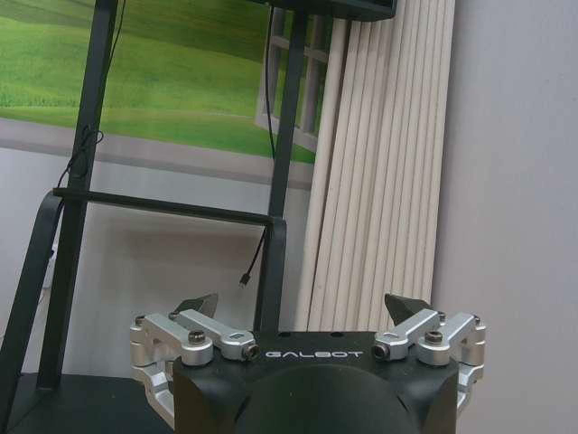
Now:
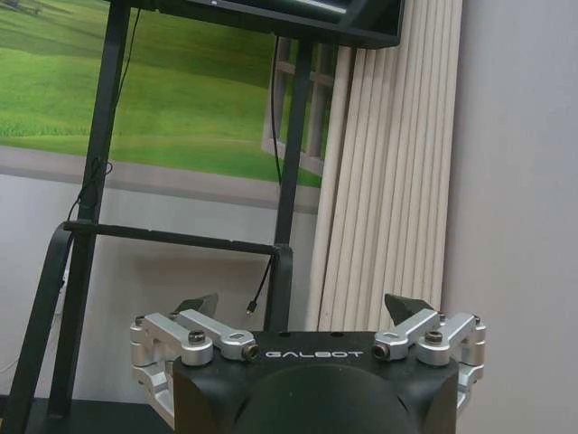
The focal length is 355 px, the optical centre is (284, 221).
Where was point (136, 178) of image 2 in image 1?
[128, 151]
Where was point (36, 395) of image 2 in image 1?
[23, 371]
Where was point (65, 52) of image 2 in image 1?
[53, 20]
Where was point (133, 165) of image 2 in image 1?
[124, 138]
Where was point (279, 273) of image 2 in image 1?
[272, 244]
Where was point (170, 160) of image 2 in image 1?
[162, 134]
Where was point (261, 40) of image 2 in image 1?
[255, 13]
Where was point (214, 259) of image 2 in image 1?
[206, 234]
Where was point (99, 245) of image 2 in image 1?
[90, 215]
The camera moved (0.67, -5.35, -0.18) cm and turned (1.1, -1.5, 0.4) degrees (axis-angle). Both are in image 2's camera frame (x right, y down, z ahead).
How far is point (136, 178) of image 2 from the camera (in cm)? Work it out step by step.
In image 1: (128, 151)
Lens distortion: small
Corrected for the turn = (128, 151) rotated by (-1.1, 1.5, -0.4) degrees = (139, 160)
Disparity in y = 160 − 178 = -18 px
Pixels from centre = 160 − 221 = -61 px
Depth = (focal length × move down − pixels from centre × move ahead) / disparity = (355 × (-5.35) − (-61) × (-0.18)) / (-18) = (-1899.25 − 10.98) / (-18) = -1910.23 / (-18) = 106.1 cm
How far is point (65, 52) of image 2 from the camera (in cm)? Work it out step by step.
In image 1: (53, 20)
Lens distortion: small
Corrected for the turn = (53, 20) rotated by (-1.1, 1.5, -0.4) degrees = (67, 34)
Disparity in y = 34 − 52 = -18 px
Pixels from centre = 34 − 221 = -187 px
Depth = (focal length × move down − pixels from centre × move ahead) / disparity = (355 × (-5.35) − (-187) × (-0.18)) / (-18) = (-1899.25 − 33.66) / (-18) = -1932.91 / (-18) = 107.4 cm
